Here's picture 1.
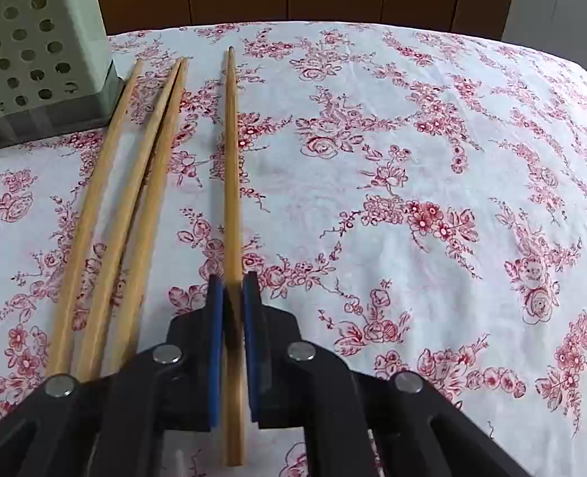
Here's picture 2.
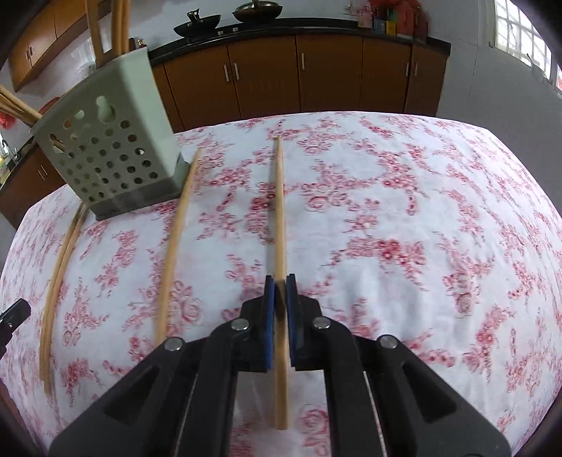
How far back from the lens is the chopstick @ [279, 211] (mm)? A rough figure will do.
I'd estimate 166 mm.
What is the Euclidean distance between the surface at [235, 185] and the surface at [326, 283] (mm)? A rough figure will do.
120 mm
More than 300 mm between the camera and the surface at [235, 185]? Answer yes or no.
No
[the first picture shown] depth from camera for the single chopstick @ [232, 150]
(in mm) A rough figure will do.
Somewhere near 169 mm.
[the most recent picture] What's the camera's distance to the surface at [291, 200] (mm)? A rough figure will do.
175 mm from the camera.
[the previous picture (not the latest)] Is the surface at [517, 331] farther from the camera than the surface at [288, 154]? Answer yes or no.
No
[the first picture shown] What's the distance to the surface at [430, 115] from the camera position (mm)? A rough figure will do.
About 211 mm.
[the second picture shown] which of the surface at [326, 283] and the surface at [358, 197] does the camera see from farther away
The surface at [358, 197], it's more distant.
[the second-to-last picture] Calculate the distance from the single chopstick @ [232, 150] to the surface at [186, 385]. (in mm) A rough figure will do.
approx 127 mm
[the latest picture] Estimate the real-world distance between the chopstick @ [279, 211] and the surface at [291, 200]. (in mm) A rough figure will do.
It comes to 16 mm.
